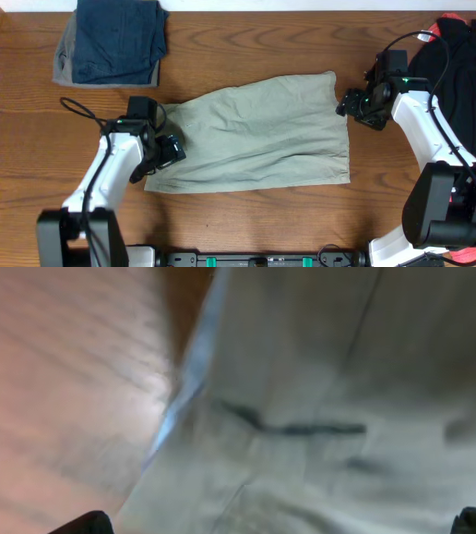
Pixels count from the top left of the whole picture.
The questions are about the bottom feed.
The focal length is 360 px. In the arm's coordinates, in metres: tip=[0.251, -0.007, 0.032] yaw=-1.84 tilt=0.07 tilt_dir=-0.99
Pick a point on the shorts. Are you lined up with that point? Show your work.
Shorts: at (390, 369)
Where the gripper would land: (275, 442)
Error right in the picture ≈ 0.041 m
Error up in the picture ≈ 0.030 m
Picture right, in the arm's axes = (cos(yaw), sin(yaw)) = (cos(-1.84), sin(-1.84)) = (-0.266, -0.964)
Picture up, in the arm's axes = (-sin(yaw), cos(yaw)) = (0.964, -0.266)
Move = error right * picture right + error up * picture up = 0.041 * (-0.266, -0.964) + 0.030 * (0.964, -0.266) = (0.018, -0.048) m
Target = tip + move = (0.251, -0.007) + (0.018, -0.048) = (0.269, -0.055) m
Distance to move = sqrt(0.018^2 + (-0.048)^2) = 0.051 m
Lined up (within 0.02 m)? 0.051 >= 0.02, so no
